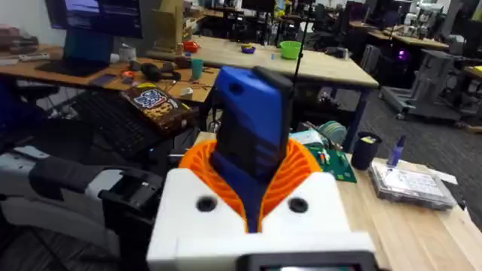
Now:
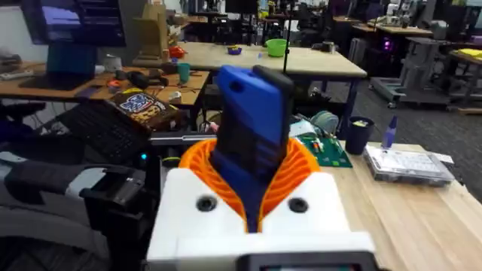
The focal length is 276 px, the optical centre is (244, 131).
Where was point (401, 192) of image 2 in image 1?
[402, 213]
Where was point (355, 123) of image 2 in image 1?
[363, 138]
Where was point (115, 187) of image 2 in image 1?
[131, 190]
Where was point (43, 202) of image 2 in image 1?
[62, 198]
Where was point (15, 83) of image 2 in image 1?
[31, 66]
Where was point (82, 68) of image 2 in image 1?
[98, 56]
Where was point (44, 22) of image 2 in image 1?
[64, 8]
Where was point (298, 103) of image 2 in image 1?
[306, 108]
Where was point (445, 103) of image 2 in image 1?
[454, 119]
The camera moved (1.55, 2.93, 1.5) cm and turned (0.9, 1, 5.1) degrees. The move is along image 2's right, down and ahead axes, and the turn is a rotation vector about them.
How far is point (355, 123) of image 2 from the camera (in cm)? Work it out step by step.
In image 1: (363, 138)
Lens distortion: small
Corrected for the turn = (363, 138) rotated by (-0.9, -1, -5.1) degrees = (358, 132)
Disparity in y = 132 − 123 = 9 px, too small to triangulate
Depth by eye ≈ 83.8 cm
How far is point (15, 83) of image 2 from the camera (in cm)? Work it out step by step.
In image 1: (31, 66)
Lens distortion: small
Corrected for the turn = (31, 66) rotated by (-0.9, -1, -5.1) degrees = (19, 89)
Disparity in y = 89 − 83 = 6 px, too small to triangulate
Depth by eye ≈ 154.5 cm
